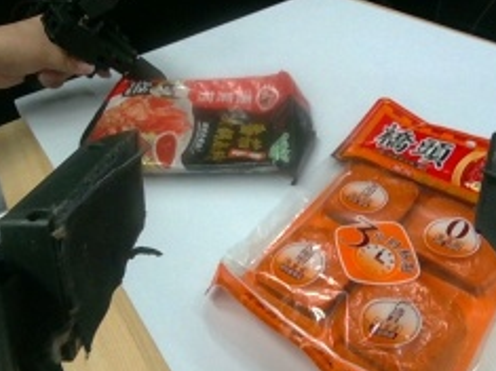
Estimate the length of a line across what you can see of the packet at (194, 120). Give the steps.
Real size ~ 21.3 cm
Endpoints: (94, 118), (311, 124)
Size in pixels = sqrt((311 - 94)**2 + (124 - 118)**2) = 217 px
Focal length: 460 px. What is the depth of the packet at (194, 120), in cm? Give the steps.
Distance from the camera = focal length * real size / size in pixels = 460 * 21.3 / 217 = 45.2 cm
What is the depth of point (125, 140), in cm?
9.2
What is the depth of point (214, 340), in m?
0.288
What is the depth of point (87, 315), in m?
0.072
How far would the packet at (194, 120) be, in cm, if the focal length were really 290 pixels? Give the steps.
Distance from the camera = focal length * real size / size in pixels = 290 * 21.3 / 217 = 28.5 cm
